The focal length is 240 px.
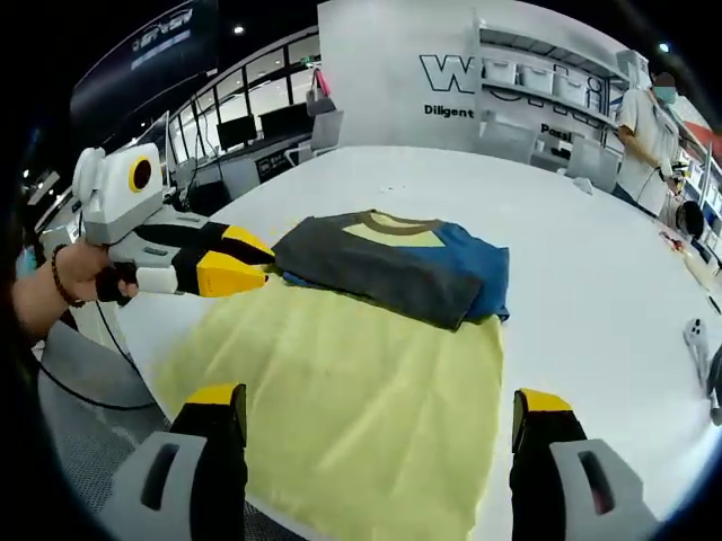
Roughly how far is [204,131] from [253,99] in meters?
1.660

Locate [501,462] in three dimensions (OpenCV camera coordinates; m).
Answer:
(0.099, 0.141, 0.126)

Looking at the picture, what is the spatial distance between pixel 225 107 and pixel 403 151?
15.533ft

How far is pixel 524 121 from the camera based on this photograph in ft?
5.566

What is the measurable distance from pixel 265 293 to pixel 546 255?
42.4 centimetres

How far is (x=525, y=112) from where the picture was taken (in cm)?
162.7

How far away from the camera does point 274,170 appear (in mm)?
2029

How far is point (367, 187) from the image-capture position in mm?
551

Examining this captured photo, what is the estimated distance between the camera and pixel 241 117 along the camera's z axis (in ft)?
6.768

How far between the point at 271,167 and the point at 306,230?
2.101 meters

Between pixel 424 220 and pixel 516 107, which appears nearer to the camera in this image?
pixel 424 220

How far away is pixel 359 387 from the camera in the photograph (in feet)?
0.631

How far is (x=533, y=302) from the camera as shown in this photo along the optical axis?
244 mm

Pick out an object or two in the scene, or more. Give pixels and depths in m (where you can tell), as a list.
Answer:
- pale yellow template sheet [361,417]: 0.171 m
- big white table [587,259]
- garment [394,265]: 0.301 m

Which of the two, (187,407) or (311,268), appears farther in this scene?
(311,268)

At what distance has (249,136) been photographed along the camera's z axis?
2300 mm

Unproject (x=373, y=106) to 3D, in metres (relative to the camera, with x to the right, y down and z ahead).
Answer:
(0.000, -1.997, 2.164)

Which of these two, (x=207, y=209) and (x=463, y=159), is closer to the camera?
(x=463, y=159)
